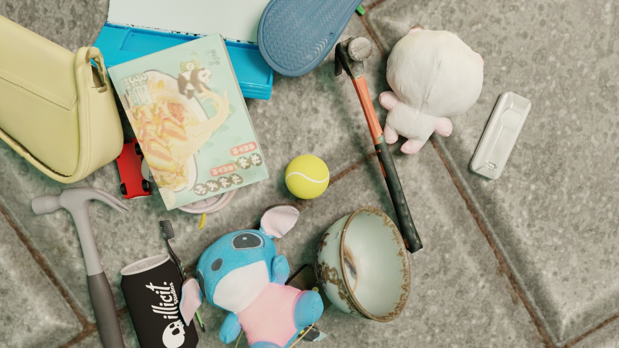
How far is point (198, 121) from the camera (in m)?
0.551
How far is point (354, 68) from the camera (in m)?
0.621
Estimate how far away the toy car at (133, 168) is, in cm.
65.3
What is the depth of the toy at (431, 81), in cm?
63.6
